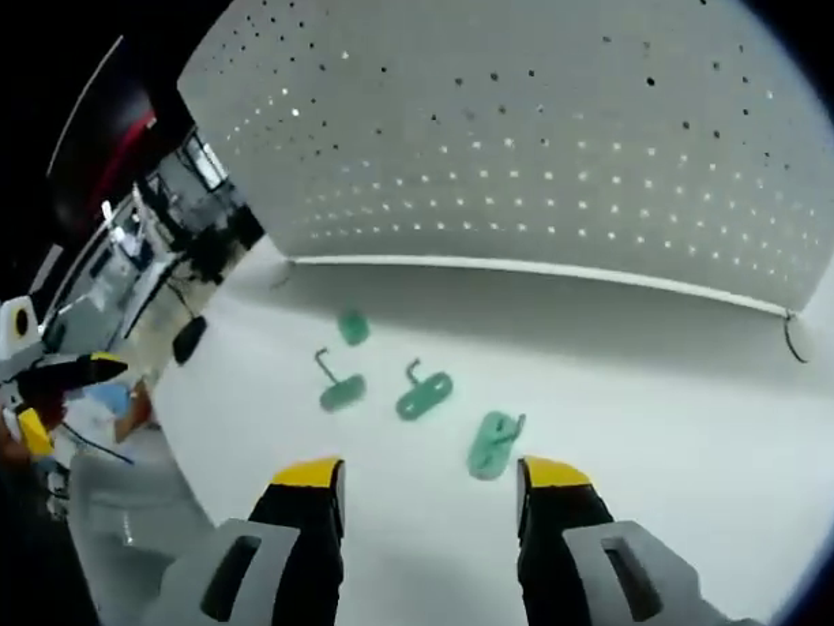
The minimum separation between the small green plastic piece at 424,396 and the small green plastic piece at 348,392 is 36 millimetres.
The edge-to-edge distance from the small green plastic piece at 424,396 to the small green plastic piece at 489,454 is 31 millimetres.
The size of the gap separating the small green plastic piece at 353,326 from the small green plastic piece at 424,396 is 62 millimetres.
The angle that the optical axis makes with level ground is 45 deg.
